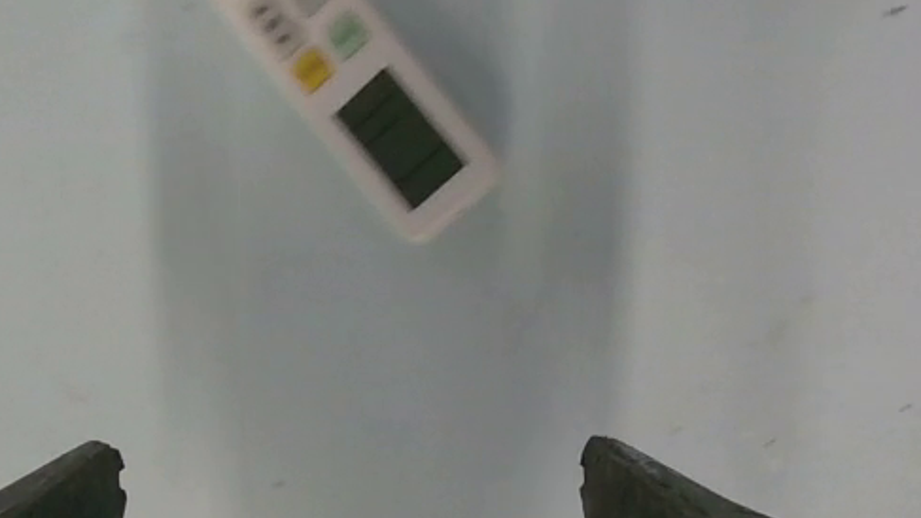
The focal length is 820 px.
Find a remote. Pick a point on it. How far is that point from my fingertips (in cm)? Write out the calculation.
Where the fingertips would meet: pixel (349, 456), depth ≈ 14.9 cm
Remote: pixel (377, 108), depth ≈ 23.7 cm
Forward = object depth − fingertip depth = 23.7 − 14.9 = 8.8 cm
Right of the fingertips ≈ 0.8 cm
Down from the fingertips ≈ -9.1 cm
Total distance = √(forward² + right² + down²) = √(8.8² + 0.8² + (-9.1)²) = 12.7 cm
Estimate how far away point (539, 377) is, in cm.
25.4
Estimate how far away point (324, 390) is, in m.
0.274
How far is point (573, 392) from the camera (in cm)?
25.2
